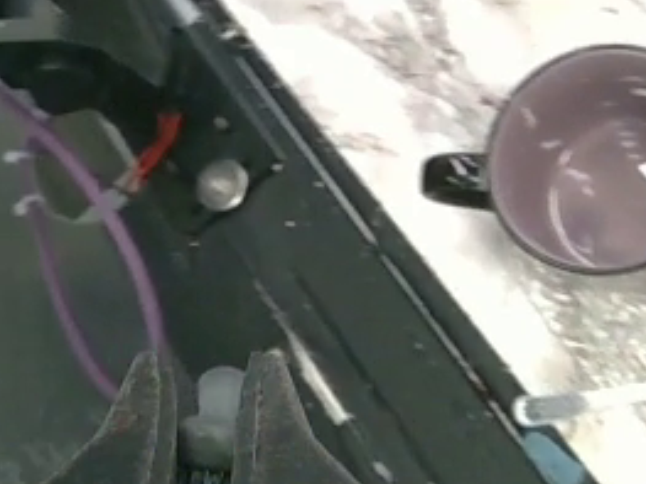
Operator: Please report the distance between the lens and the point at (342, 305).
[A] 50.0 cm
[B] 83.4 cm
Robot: [A] 50.0 cm
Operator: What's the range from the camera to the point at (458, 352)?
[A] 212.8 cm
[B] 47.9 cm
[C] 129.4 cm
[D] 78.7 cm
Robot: [B] 47.9 cm
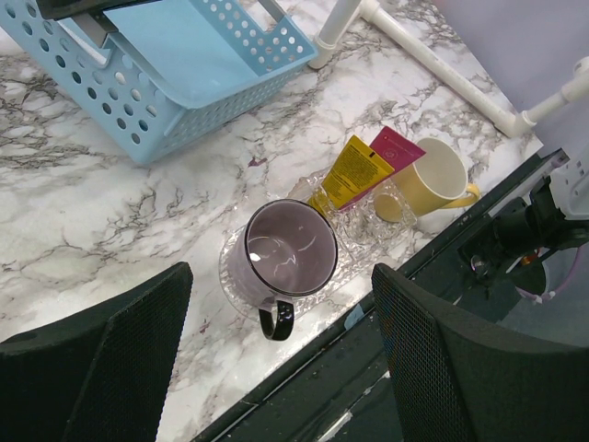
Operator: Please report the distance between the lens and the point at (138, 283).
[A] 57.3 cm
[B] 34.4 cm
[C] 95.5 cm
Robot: [B] 34.4 cm
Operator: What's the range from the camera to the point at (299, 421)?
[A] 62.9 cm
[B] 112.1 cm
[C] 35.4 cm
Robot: [C] 35.4 cm
